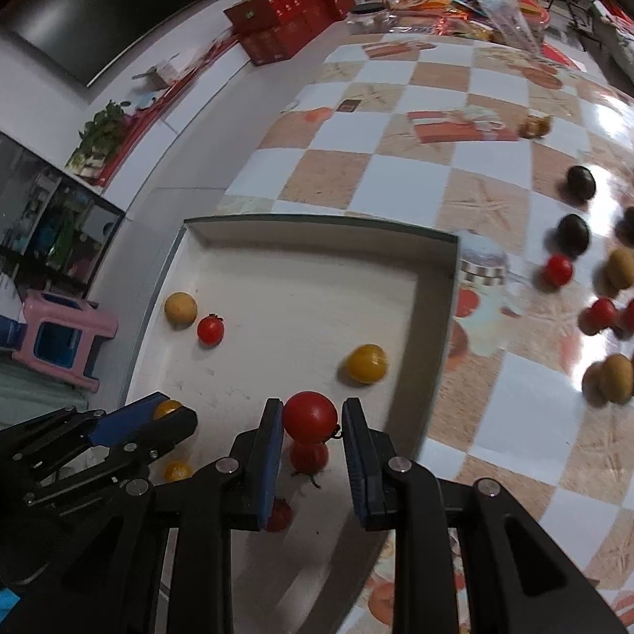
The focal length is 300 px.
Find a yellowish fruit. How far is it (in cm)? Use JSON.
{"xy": [366, 364], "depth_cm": 15.6}
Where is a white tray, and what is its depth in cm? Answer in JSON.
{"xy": [300, 289], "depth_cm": 20.3}
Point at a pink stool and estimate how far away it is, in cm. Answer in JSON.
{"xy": [65, 328], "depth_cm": 105.3}
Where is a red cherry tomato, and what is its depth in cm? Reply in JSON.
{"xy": [211, 326], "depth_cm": 20.3}
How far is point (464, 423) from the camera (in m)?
0.148
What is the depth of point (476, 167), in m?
0.180
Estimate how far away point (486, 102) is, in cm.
18.8
